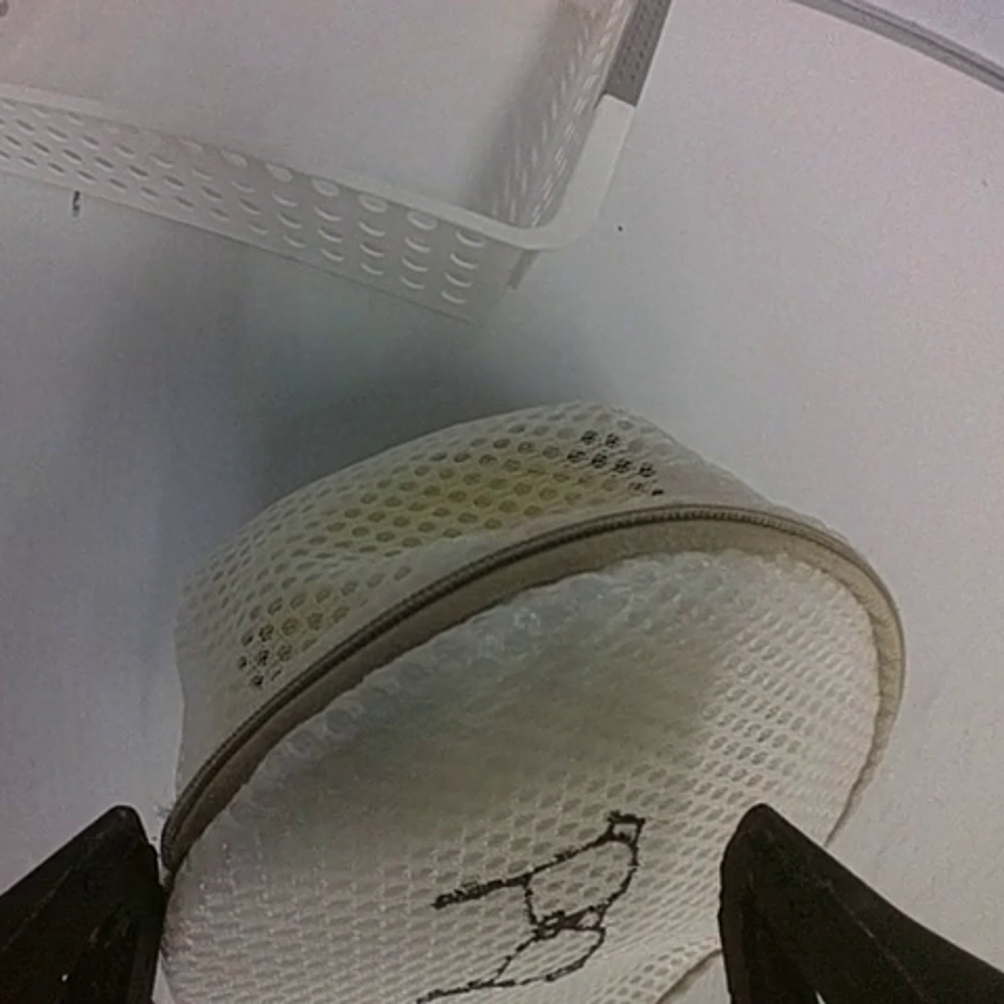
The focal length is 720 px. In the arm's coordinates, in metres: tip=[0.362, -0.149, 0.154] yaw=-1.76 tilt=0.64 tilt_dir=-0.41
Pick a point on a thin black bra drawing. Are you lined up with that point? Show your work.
Thin black bra drawing: at (565, 940)
Where the gripper would land if lowered straight down: (439, 853)
Gap right in the picture ~ 0.028 m
Gap up in the picture ~ -0.027 m
Picture right, in the arm's axes = (cos(yaw), sin(yaw)) = (cos(-1.76), sin(-1.76)) = (-0.188, -0.982)
Picture up, in the arm's axes = (-sin(yaw), cos(yaw)) = (0.982, -0.188)
Move = gap right * picture right + gap up * picture up = 0.028 * (-0.188, -0.982) + (-0.027) * (0.982, -0.188) = (-0.032, -0.022) m
New position = tip + move = (0.362, -0.149) + (-0.032, -0.022) = (0.330, -0.171) m
Distance to move = sqrt((-0.032)**2 + (-0.022)**2) = 0.039 m
Lined up (within 0.02 m)? 0.039 >= 0.02, so no
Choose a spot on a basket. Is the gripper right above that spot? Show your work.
Basket: at (408, 147)
Where the gripper would land if lowered straight down: (439, 853)
Gap right in the picture ~ 0.008 m (measured in the arm's xy plane; from this camera angle, the point appears left of the landing spot)
Gap up in the picture ~ 0.221 m
Picture right, in the arm's axes = (cos(yaw), sin(yaw)) = (cos(-1.76), sin(-1.76)) = (-0.188, -0.982)
Picture up, in the arm's axes = (-sin(yaw), cos(yaw)) = (0.982, -0.188)
Move = gap right * picture right + gap up * picture up = 0.008 * (-0.188, -0.982) + 0.221 * (0.982, -0.188) = (0.216, -0.049) m
New position = tip + move = (0.362, -0.149) + (0.216, -0.049) = (0.578, -0.198) m
Distance to move = sqrt(0.216**2 + (-0.049)**2) = 0.221 m
Lined up (within 0.02 m)? 0.221 >= 0.02, so no
